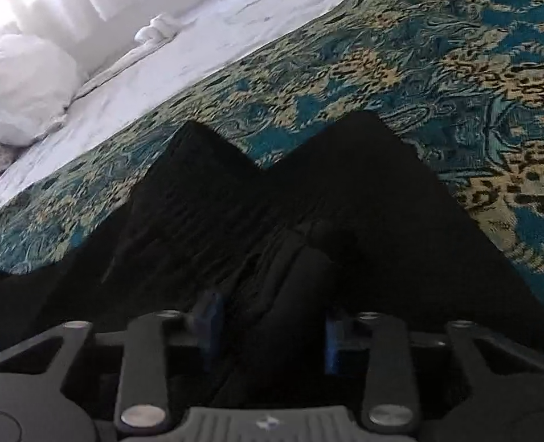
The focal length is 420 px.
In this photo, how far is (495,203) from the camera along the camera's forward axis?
0.168 metres

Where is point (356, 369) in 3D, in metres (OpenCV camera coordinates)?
(0.018, 0.032, 0.087)

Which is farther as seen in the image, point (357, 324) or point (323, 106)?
point (323, 106)

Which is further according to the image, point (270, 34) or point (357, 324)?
point (270, 34)

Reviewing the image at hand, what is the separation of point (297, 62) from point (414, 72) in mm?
172

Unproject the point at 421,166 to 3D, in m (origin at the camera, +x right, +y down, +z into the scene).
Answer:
(0.064, -0.023, 0.174)

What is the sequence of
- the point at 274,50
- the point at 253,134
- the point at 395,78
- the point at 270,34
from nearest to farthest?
1. the point at 395,78
2. the point at 253,134
3. the point at 274,50
4. the point at 270,34

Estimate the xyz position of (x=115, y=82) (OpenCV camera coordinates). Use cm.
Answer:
(-39.8, -34.8, 99.1)

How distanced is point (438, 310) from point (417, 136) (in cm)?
13.8

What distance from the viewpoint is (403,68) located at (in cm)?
30.1

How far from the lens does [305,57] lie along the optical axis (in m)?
0.431

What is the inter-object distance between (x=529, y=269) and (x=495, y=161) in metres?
0.068

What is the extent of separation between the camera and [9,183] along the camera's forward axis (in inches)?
30.90

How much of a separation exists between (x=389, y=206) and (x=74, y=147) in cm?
65.2

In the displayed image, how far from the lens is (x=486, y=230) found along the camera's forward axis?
0.527ft

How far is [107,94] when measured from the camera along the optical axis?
2.995 feet

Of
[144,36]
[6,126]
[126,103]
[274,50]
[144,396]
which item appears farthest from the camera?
[144,36]

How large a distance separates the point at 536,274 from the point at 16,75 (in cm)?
122.2

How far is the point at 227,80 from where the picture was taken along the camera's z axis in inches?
19.41

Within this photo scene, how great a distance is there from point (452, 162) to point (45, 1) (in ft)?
5.579

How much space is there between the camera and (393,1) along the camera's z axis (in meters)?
0.438

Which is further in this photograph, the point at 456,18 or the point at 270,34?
the point at 270,34

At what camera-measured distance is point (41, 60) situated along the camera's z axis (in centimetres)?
111.2
